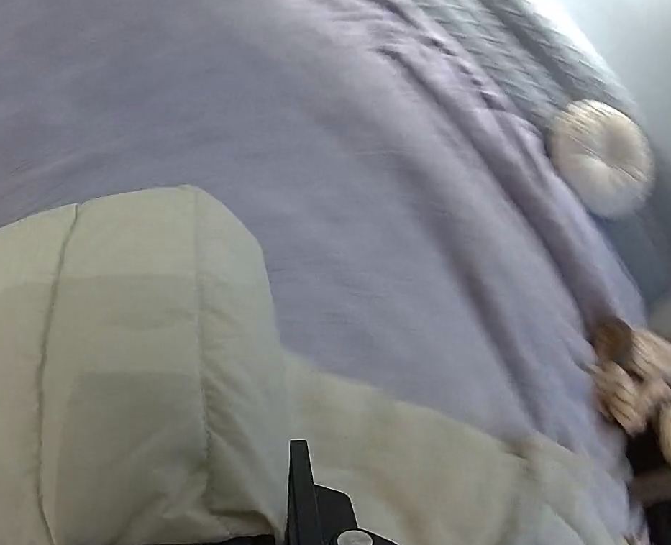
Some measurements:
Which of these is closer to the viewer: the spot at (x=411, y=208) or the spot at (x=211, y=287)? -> The spot at (x=211, y=287)
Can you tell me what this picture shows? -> It shows a bed-like surface with a lavender cover and pale, puffy quilted fabric, with a round cream cushion-like object and some tan, knobbly items off to the right.
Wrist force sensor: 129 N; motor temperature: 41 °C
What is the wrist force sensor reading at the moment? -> The wrist force sensor reads 129 N.
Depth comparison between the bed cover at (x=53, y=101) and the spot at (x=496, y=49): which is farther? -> The spot at (x=496, y=49)
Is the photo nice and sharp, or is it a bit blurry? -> It's rather blurry, especially toward the right side, where things look smeared.
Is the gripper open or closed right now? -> I can't tell for sure, because only a bit of the black gripper shows at the bottom edge and pale fabric may be hiding the rest.
